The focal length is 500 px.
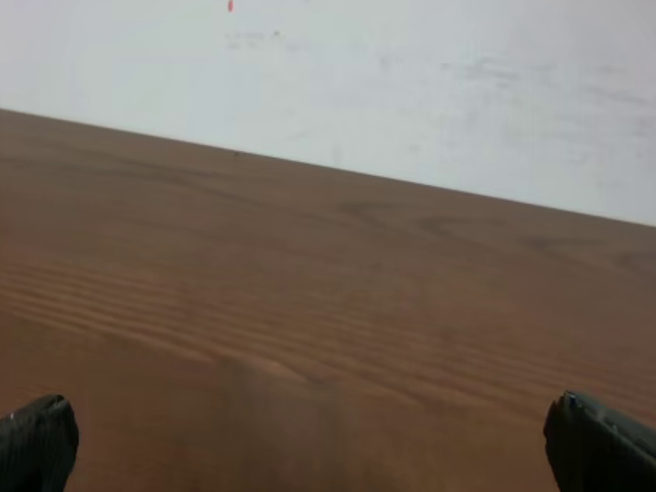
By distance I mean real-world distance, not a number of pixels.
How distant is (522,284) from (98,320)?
1.167 ft

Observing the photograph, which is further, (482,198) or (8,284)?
(482,198)

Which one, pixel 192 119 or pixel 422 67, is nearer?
pixel 422 67

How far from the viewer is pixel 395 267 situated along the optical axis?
45.4 centimetres

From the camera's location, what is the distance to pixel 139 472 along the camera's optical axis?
0.26 meters

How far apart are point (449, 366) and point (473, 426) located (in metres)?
0.05

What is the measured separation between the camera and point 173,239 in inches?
17.29

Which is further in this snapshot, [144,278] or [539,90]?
[539,90]

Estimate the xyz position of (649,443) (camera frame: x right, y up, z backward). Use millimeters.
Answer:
(48, -29, -75)

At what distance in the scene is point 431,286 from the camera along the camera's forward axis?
0.44 metres

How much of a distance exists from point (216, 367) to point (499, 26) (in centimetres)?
44.0

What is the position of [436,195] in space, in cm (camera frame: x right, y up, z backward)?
(12.7, 6.0, -59.7)

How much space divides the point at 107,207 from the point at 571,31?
496 millimetres

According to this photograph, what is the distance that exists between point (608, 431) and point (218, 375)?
27.0 cm

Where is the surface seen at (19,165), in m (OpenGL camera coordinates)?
(-0.325, 0.084, -0.514)

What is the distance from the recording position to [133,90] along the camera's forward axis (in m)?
0.60

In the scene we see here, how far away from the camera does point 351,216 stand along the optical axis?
52.1 cm

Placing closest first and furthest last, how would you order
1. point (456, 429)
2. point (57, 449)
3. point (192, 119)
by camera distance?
point (57, 449) < point (456, 429) < point (192, 119)

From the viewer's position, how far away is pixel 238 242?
0.45m

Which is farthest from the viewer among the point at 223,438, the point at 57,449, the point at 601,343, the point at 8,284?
the point at 601,343

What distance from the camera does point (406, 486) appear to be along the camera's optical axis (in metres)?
0.27

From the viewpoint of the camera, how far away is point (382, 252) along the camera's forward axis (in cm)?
47.4

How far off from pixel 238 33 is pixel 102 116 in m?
0.21
